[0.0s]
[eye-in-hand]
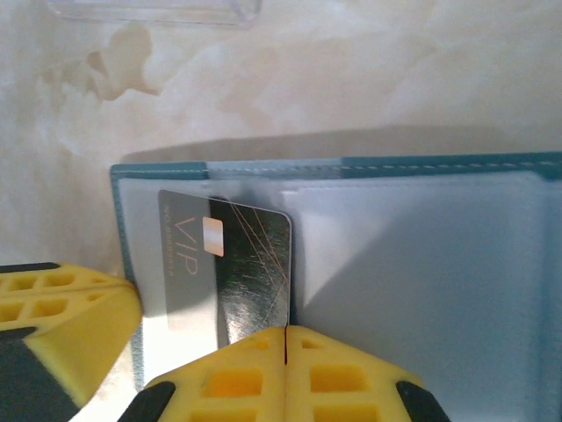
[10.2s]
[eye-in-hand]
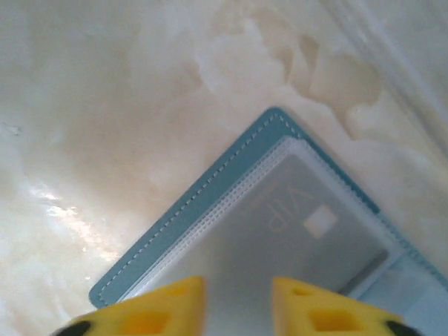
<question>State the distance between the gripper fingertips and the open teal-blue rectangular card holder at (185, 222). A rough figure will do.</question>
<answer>4 centimeters.</answer>
